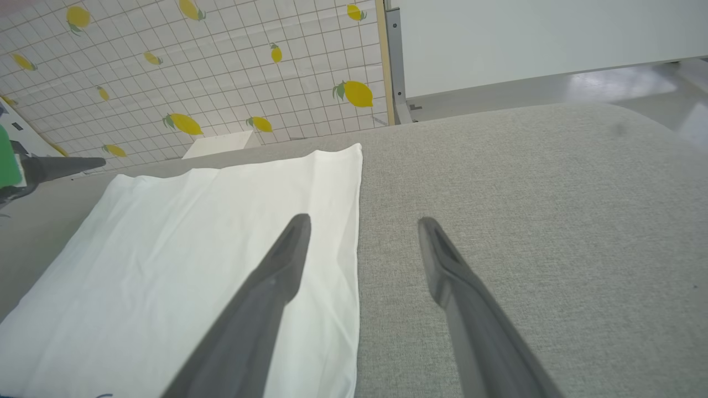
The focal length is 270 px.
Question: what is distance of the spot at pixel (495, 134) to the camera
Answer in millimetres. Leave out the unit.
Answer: 317

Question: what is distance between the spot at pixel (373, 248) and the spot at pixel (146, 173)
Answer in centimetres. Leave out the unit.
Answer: 37.3

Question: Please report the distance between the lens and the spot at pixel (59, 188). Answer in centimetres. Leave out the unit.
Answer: 42.7

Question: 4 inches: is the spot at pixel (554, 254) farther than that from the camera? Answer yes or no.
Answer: yes

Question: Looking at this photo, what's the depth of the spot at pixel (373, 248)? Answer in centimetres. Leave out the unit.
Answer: 22.5

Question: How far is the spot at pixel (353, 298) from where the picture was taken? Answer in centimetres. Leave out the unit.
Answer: 19.6

